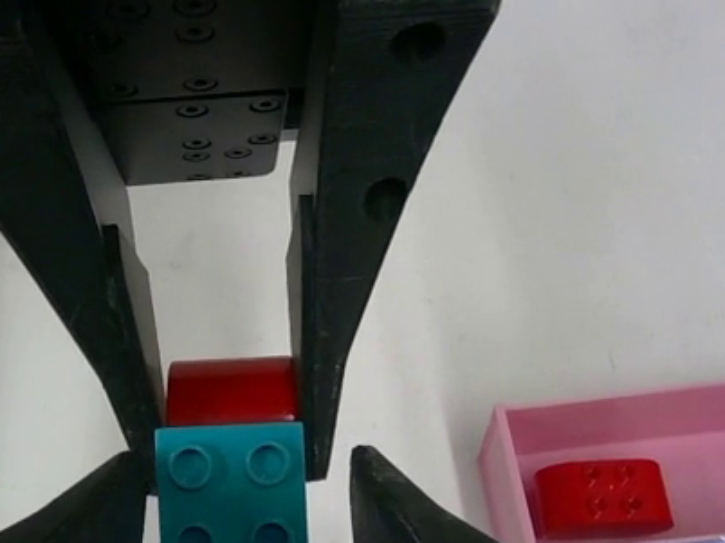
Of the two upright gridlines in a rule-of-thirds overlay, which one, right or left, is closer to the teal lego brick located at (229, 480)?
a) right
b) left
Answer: b)
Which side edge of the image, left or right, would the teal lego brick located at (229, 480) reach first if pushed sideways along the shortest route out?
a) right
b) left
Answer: b)
